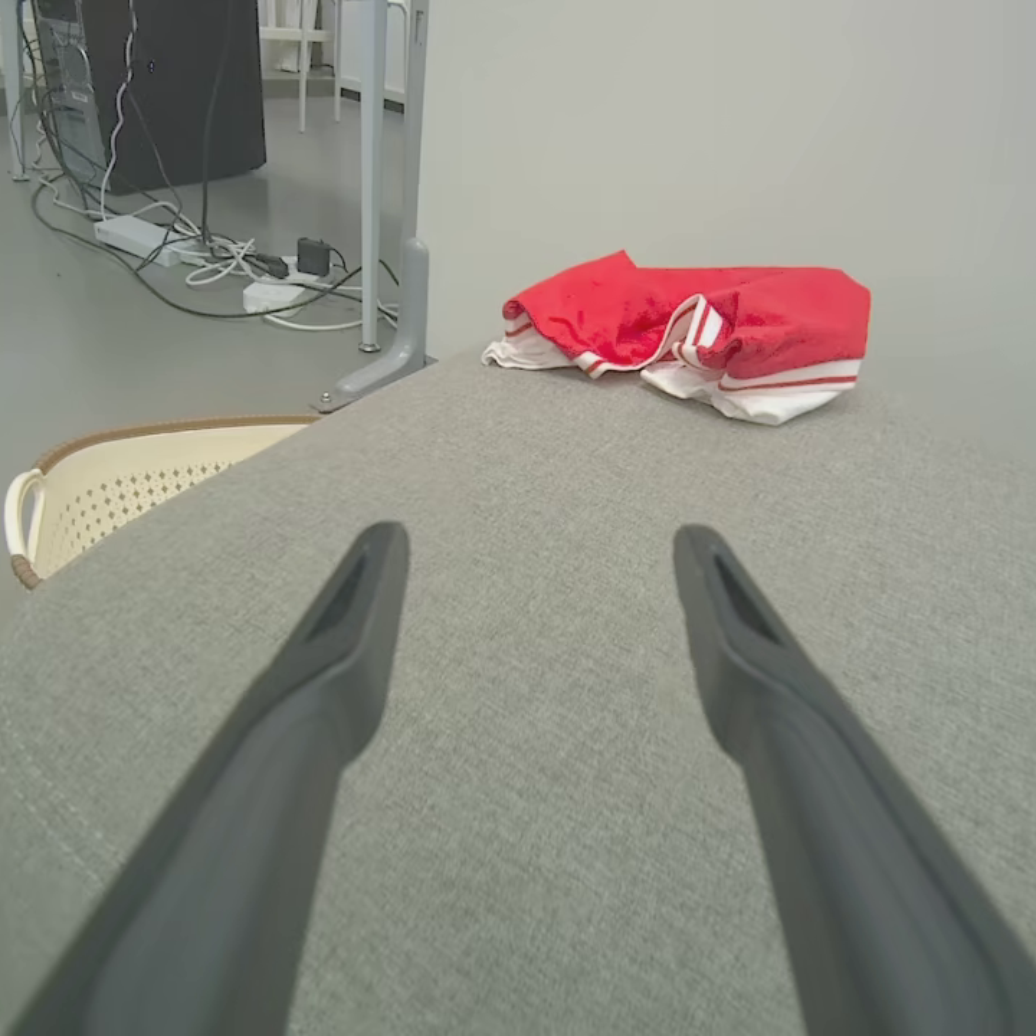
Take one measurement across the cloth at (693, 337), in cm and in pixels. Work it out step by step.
Real size ≈ 20.7 cm
Edges: (506, 323), (863, 351)
Apparent size = sqrt((863 - 506)^2 + (351 - 323)^2) = 358 px
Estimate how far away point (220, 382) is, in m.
1.210
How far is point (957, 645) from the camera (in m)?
0.259
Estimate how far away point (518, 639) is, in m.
0.243
